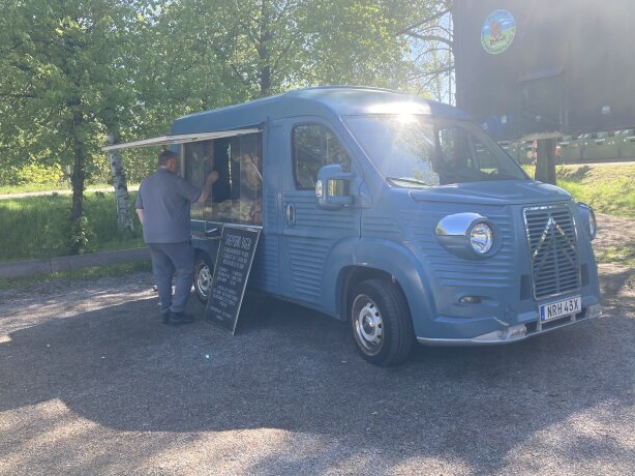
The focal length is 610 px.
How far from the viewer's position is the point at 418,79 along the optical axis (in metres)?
19.5

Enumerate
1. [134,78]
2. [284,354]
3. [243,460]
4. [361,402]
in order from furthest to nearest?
[134,78] → [284,354] → [361,402] → [243,460]

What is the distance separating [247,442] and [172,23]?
1201 cm

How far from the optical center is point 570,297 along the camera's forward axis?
200 inches

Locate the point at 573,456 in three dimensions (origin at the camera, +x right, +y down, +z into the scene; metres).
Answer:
(1.52, 1.30, 3.65)

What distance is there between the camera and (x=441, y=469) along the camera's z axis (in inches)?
142

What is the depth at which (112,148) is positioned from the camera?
26.4 ft

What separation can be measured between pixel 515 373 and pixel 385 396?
117 centimetres

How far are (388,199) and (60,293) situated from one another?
6.73 metres

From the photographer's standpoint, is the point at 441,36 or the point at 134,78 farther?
the point at 441,36

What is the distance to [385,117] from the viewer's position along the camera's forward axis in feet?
19.1

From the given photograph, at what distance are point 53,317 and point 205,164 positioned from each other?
2.89m

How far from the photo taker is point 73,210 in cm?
1271

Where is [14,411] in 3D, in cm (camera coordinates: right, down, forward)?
(-241, 138, 485)

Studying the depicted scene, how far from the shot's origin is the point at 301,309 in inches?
306

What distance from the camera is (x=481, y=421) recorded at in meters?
4.21

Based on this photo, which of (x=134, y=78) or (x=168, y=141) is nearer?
(x=168, y=141)

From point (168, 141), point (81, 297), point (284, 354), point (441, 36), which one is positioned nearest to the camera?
point (284, 354)

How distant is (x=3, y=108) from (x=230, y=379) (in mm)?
9167

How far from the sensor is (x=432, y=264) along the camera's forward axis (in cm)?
484

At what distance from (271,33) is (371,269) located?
1103cm

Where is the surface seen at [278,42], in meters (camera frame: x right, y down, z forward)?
(-0.92, -4.64, 14.66)
